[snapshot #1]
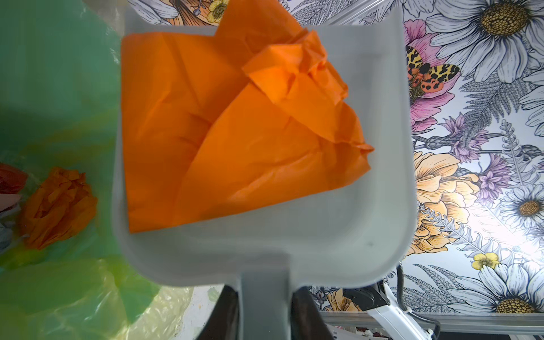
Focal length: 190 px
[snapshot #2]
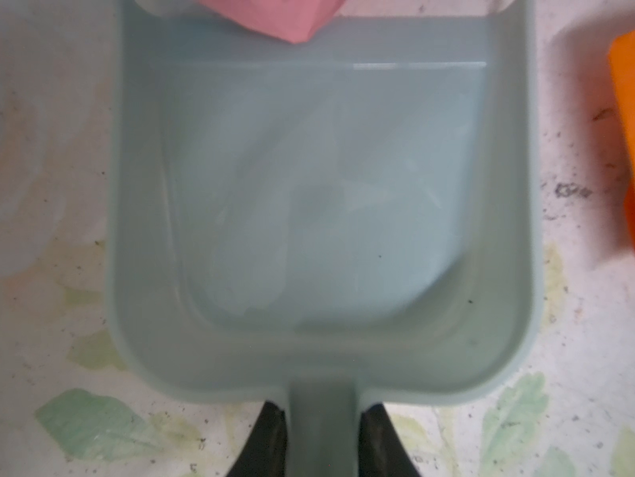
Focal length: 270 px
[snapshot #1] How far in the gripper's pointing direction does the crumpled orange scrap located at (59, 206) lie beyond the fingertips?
0.130 meters.

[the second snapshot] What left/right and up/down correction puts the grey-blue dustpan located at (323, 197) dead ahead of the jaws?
0.001 meters to the right, 0.054 meters up.

